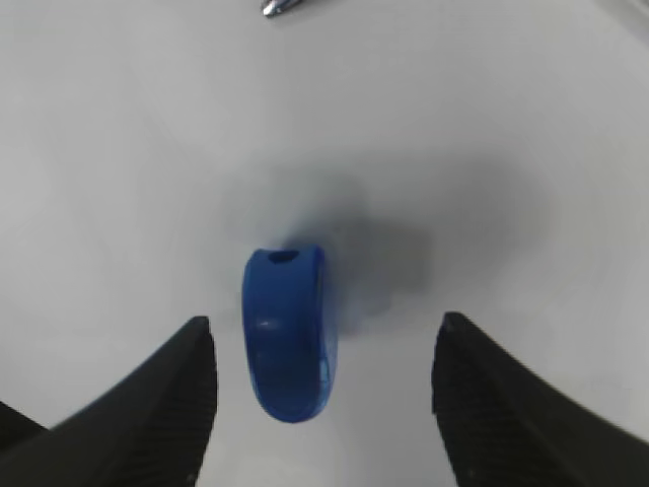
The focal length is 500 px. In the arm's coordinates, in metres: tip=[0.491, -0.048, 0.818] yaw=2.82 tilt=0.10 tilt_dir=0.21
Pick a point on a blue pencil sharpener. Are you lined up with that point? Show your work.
Blue pencil sharpener: pixel (287, 331)
Where the gripper would land: (321, 328)
Offset right in the image ~ -0.007 m
Offset up in the image ~ 0.003 m
Image right, in the arm's axes = (cos(yaw), sin(yaw)) = (cos(2.82), sin(2.82)) = (-0.949, 0.316)
Image up, in the arm's axes = (-sin(yaw), cos(yaw)) = (-0.316, -0.949)
Move = offset right * image right + offset up * image up = -0.007 * (-0.949, 0.316) + 0.003 * (-0.316, -0.949) = (0.006, -0.005) m
Target = tip + move = (0.491, -0.048) + (0.006, -0.005) = (0.497, -0.053) m
Distance to move = sqrt(0.006**2 + (-0.005)**2) = 0.008 m
Lined up (within 0.02 m)? 0.008 < 0.02, so yes
